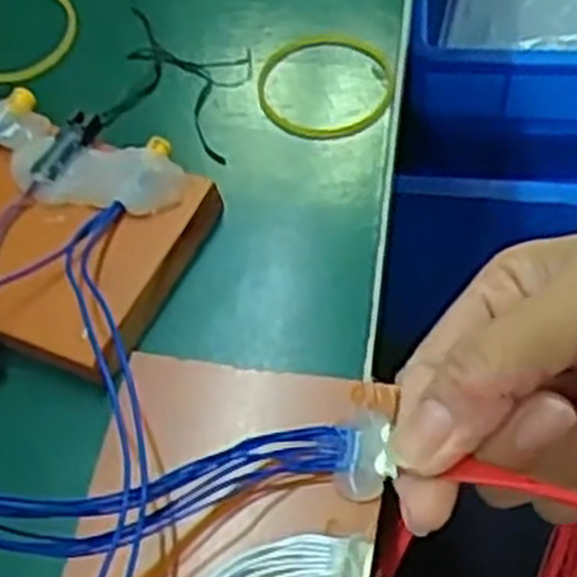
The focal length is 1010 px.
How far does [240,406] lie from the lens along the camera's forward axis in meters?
0.269

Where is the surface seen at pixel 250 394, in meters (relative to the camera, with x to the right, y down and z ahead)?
(-0.010, 0.028, 0.270)

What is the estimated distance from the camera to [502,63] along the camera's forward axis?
681 millimetres

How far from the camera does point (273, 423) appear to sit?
26.5 centimetres

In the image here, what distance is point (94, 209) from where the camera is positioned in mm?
311

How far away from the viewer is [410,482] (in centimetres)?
24.6

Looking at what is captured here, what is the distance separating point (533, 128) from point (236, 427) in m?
0.536

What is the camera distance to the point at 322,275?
0.306 m

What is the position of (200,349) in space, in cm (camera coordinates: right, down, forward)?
(-2.4, 1.8, 28.7)

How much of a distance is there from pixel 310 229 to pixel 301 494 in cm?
9.5

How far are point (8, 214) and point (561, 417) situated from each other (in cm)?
17.2

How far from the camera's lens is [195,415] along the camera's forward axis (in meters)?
0.271

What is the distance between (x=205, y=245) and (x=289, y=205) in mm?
31

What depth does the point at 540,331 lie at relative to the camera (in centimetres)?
24.1

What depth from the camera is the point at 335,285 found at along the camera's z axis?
0.303 metres

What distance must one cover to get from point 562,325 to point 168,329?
0.112 m

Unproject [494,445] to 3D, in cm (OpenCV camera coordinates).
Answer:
(5.2, 4.0, 25.0)
